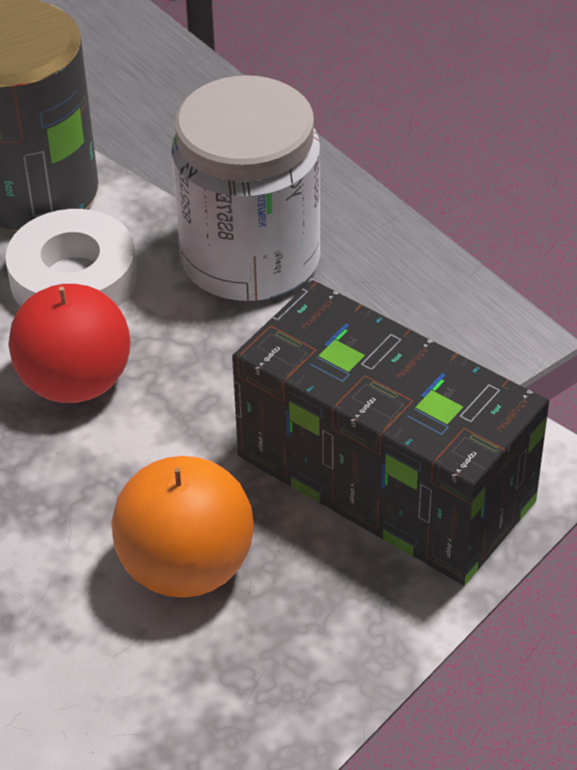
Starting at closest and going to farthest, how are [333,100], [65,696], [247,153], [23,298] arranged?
1. [65,696]
2. [247,153]
3. [23,298]
4. [333,100]

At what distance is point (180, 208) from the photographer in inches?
37.81

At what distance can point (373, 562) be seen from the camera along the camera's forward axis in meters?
0.87

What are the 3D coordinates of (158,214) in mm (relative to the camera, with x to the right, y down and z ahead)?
(-73, -96, 1036)

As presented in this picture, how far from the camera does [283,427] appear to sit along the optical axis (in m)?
0.87

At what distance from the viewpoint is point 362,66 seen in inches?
90.25

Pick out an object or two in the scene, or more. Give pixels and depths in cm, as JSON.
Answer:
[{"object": "jar", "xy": [247, 187], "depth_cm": 92.5}]

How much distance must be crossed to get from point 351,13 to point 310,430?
1.59 metres

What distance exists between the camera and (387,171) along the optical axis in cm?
215.7

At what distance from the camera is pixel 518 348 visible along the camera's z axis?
964mm

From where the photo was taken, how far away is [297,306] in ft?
2.88

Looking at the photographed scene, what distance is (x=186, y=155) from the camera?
0.93m

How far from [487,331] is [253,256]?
0.429 feet

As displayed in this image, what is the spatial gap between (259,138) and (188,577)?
0.23 m

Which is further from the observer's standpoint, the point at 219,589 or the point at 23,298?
the point at 23,298

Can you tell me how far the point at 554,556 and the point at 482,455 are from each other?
0.98 metres

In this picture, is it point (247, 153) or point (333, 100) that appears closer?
point (247, 153)

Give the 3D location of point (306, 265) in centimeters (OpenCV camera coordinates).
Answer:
(0.9, -6.4, 98.1)
